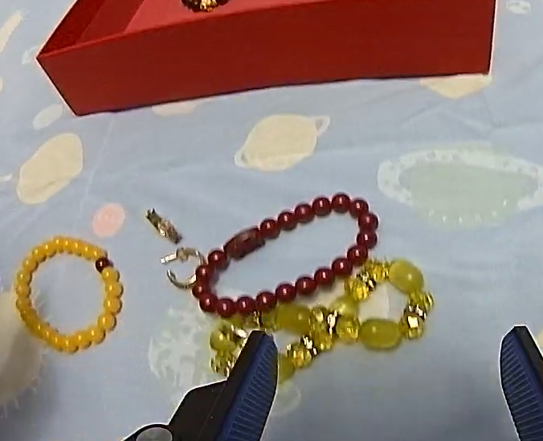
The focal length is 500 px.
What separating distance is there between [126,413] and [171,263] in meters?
0.07

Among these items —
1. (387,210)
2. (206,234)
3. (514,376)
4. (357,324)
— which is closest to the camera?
(514,376)

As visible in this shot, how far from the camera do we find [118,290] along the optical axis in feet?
0.69

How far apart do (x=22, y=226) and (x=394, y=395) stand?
21.6 cm

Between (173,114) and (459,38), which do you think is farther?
(173,114)

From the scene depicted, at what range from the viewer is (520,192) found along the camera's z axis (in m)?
0.18

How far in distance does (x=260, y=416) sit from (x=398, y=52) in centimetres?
17.2

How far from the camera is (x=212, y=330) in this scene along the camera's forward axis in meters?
0.19

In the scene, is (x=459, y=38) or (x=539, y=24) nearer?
(x=459, y=38)

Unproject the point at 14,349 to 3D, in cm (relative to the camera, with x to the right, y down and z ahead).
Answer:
(-12.9, 6.0, 21.6)

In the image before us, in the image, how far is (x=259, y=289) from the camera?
19.1cm

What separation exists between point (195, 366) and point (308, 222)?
72 millimetres

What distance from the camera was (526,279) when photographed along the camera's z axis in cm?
15.9

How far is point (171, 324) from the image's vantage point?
0.20 meters

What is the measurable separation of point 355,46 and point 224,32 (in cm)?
6.1

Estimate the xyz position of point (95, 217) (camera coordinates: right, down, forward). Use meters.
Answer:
(-0.089, -0.002, 0.240)

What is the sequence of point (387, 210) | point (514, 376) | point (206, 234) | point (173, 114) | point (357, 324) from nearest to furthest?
point (514, 376)
point (357, 324)
point (387, 210)
point (206, 234)
point (173, 114)

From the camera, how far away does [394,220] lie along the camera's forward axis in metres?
0.19

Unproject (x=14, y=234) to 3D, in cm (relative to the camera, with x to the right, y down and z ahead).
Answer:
(-14.7, 0.8, 25.6)

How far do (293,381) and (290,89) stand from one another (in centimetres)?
14.4

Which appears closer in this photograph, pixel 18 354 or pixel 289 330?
pixel 289 330

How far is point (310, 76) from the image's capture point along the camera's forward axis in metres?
0.24

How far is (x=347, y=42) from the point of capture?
214 millimetres
